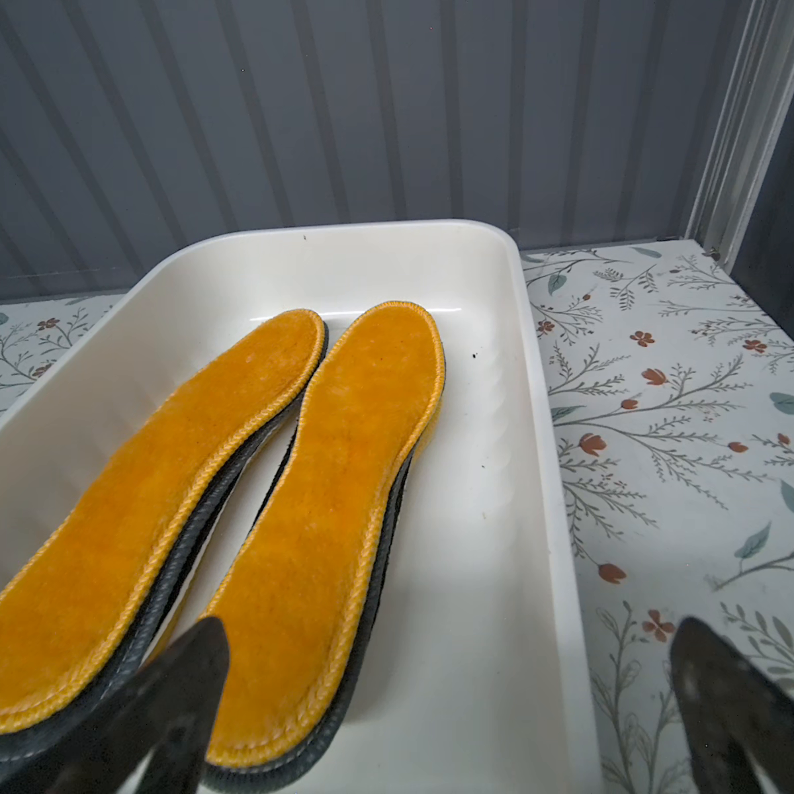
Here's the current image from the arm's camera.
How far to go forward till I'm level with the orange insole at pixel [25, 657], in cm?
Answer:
4.0 cm
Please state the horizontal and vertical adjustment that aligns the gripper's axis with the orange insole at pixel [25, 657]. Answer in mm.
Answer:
left by 156 mm, down by 65 mm
